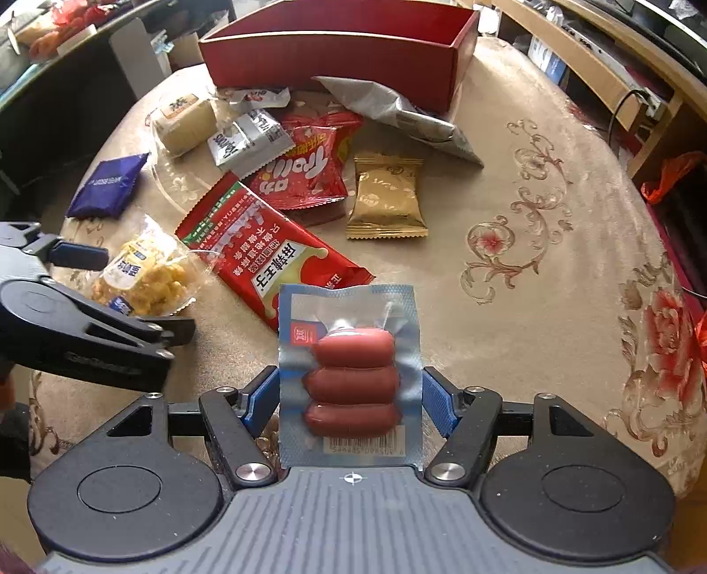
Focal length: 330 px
Q1. Does the camera see the spot at pixel (395,217) at a greater distance than the spot at pixel (123,114)?
A1. No

Q2. Need depth of the spot at pixel (199,279) from the camera. Use cm. Number only.
A2. 19.3

Q3. How far away does the spot at pixel (202,324) sit from the point where this was shot (cm)? Number only.
A3. 19.2

Q4. I'm wondering how far the spot at pixel (123,114) is from the spot at pixel (199,279). Use cm. Number only.
A4. 55.4

